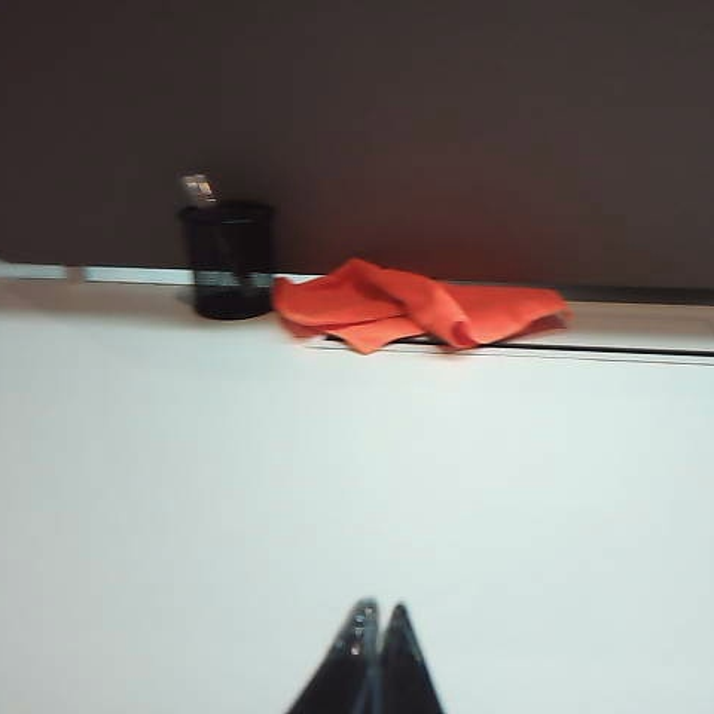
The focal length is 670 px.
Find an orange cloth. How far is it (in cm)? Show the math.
Position in the image: (412, 310)
Edges: (273, 293), (529, 333)
Apparent size = sqrt((529 - 273)^2 + (333 - 293)^2) = 259 px
Physical size: about 27.5 cm
Distance from the camera = focal length * physical size / apparent size = 670 * 27.5 / 259 = 71.1 cm
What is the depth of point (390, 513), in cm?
40.5
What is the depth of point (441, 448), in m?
0.473
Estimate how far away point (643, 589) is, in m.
0.350
